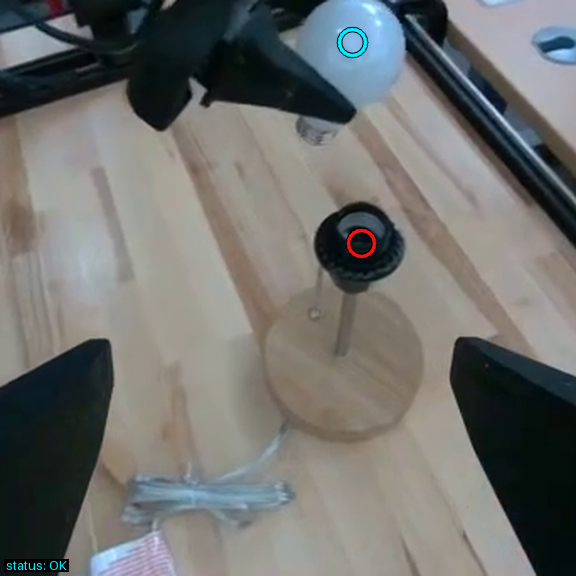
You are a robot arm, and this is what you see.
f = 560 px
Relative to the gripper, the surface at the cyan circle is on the right.
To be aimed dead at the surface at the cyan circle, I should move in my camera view up.
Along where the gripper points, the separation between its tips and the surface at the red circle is 22cm.
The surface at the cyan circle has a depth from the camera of 28cm.
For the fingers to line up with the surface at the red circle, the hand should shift 6cm to the right.
